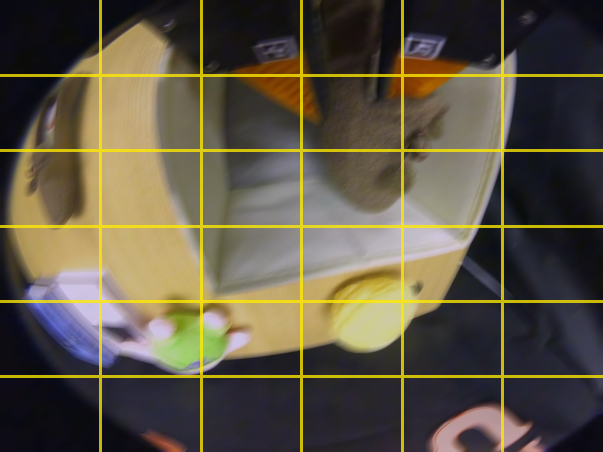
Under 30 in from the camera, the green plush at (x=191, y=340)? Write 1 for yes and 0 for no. 1
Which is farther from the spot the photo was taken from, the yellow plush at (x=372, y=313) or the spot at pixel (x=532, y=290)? spot at pixel (x=532, y=290)
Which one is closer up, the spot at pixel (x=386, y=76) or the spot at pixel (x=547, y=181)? spot at pixel (x=386, y=76)
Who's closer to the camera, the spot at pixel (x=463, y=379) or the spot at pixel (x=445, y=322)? spot at pixel (x=463, y=379)
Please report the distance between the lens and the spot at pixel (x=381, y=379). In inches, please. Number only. 18.2
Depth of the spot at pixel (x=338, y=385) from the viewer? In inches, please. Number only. 18.3
